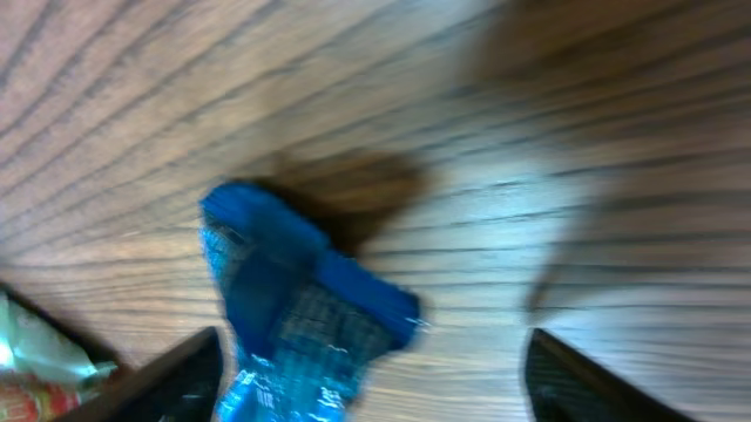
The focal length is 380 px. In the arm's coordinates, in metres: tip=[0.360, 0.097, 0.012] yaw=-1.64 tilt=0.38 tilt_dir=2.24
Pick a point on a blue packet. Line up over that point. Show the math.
Blue packet: pixel (319, 317)
Going straight down, the gripper lands at: (371, 348)
Gap right in the image ≈ -0.010 m
Gap up in the image ≈ 0.016 m
Image right, in the arm's axes = (cos(yaw), sin(yaw)) = (cos(-1.64), sin(-1.64)) = (-0.069, -0.998)
Image up, in the arm's axes = (-sin(yaw), cos(yaw)) = (0.998, -0.069)
Move = gap right × image right + gap up × image up = -0.010 × (-0.069, -0.998) + 0.016 × (0.998, -0.069) = (0.017, 0.009) m
Target = tip + move = (0.360, 0.097) + (0.017, 0.009) = (0.377, 0.106) m
Distance to move = √(0.017² + 0.009²) = 0.019 m
Already lined up (within 0.02 m)? 0.019 < 0.02, so yes
